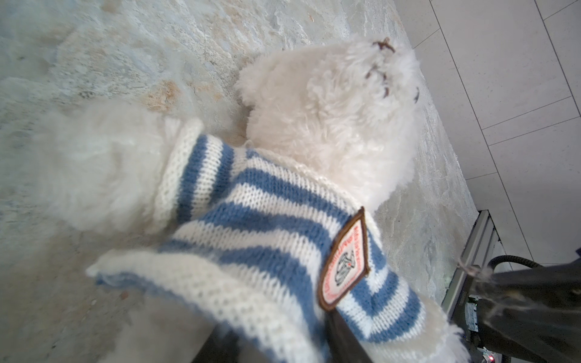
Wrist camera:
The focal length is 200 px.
In this image, which is closer: the spot at pixel (386, 273) or the spot at pixel (296, 48)?
=> spot at pixel (386, 273)
distance from camera to the spot at pixel (466, 215) in centimetres? Round it. Digits only.
=> 42
What's the distance to the spot at pixel (362, 122) from the camera position in centimetres? Round it. Digits only.
=> 9
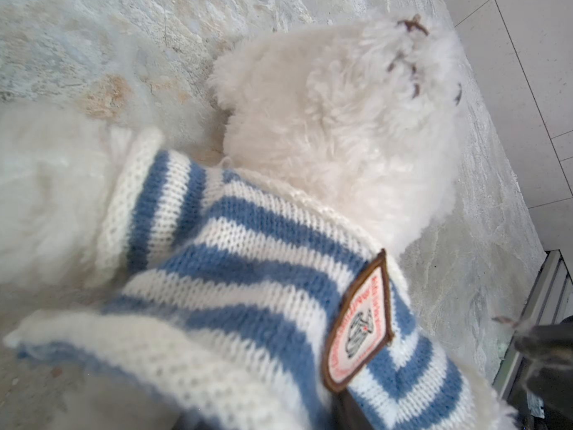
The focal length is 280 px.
In this image, which is closer: the spot at pixel (451, 364) or the spot at pixel (246, 21)?
=> spot at pixel (451, 364)
distance from camera to the spot at pixel (269, 63) in centimetres? Round it. Digits only.
=> 12
What's the distance to the spot at pixel (490, 2) from the camera position in centimetres? Round it. Digits only.
=> 50
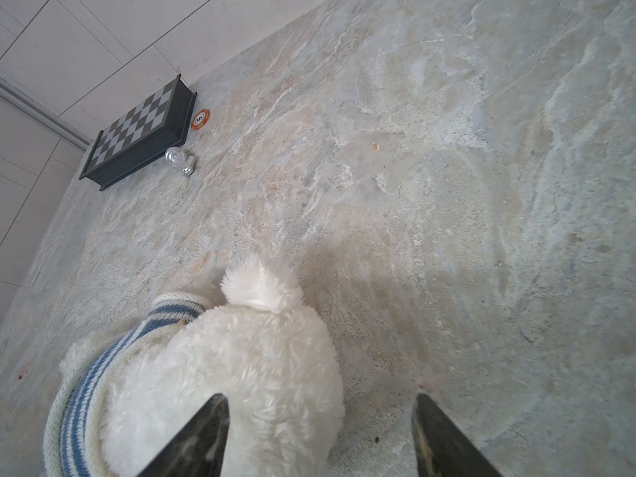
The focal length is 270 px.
In this image, which is closer: the spot at pixel (591, 16) or the spot at pixel (22, 418)?
=> spot at pixel (591, 16)
distance from camera to the spot at pixel (208, 133) in centimetres? Round it. Digits only.
=> 44
What's the distance to the spot at pixel (499, 203) from the camera position in centimetres? Round it. Digits only.
=> 19
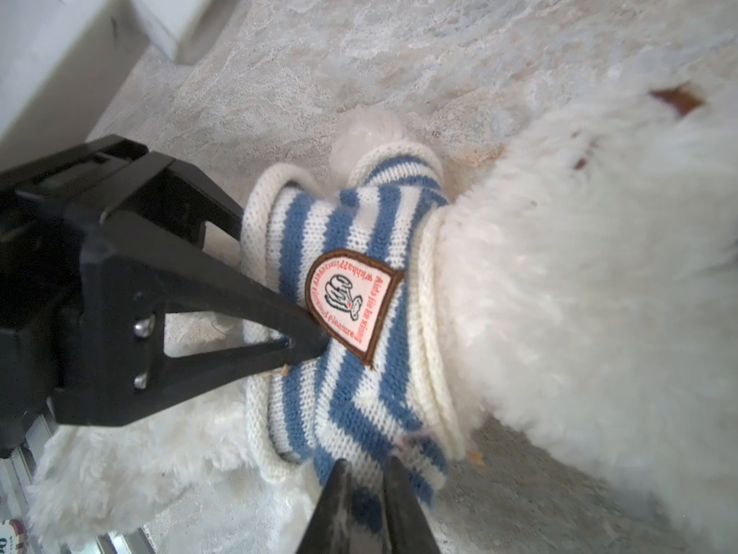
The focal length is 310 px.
In this image, which is closer: the spot at pixel (17, 391) or the spot at pixel (594, 521)?
=> spot at pixel (17, 391)
distance from camera to the spot at pixel (648, 390) in centimetres? Round it. Digits only.
=> 7
What's the distance to the spot at pixel (414, 150) from the camera position in centimetres? Round it. Digits only.
=> 15
